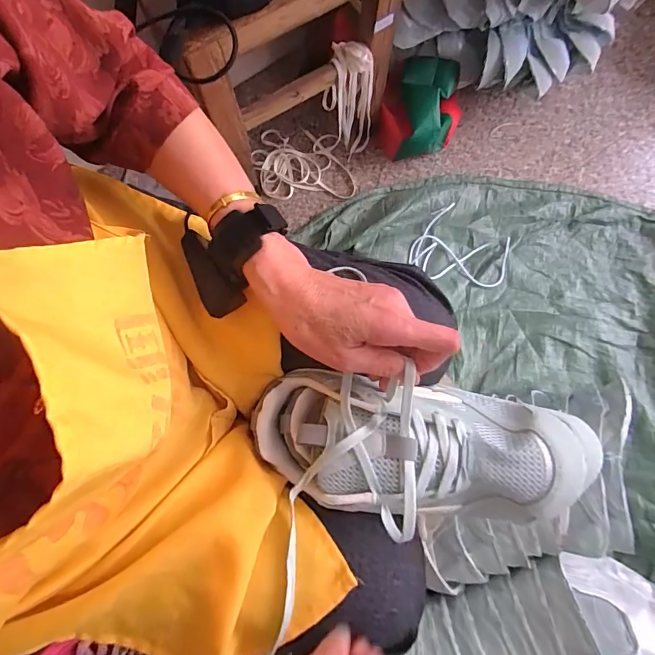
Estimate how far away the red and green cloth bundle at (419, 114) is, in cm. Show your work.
Endpoints: (417, 56), (417, 157)
Physical size ≈ 20.9 cm
Size in the image = 157 - 56 = 101 px
Focal length ≈ 430 px
Depth = focal length * physical size / size in the image = 430 * 20.9 / 101 = 89.0 cm
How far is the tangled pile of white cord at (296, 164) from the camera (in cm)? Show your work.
Endpoints: (254, 167), (350, 167)
Physical size ≈ 20.9 cm
Size in the image = 350 - 254 = 96 px
Depth = focal length * physical size / size in the image = 430 * 20.9 / 96 = 93.6 cm
